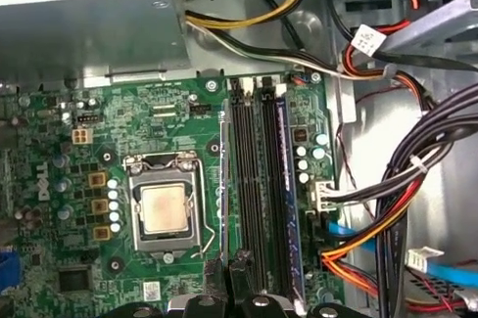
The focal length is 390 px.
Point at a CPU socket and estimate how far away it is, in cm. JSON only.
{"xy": [166, 182], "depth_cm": 26.4}
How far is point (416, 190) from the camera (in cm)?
21.1
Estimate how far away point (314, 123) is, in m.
0.269
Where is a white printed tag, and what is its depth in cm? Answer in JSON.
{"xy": [367, 39], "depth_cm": 19.8}
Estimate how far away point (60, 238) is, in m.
0.268
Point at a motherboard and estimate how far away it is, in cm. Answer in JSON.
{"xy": [132, 182], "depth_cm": 26.3}
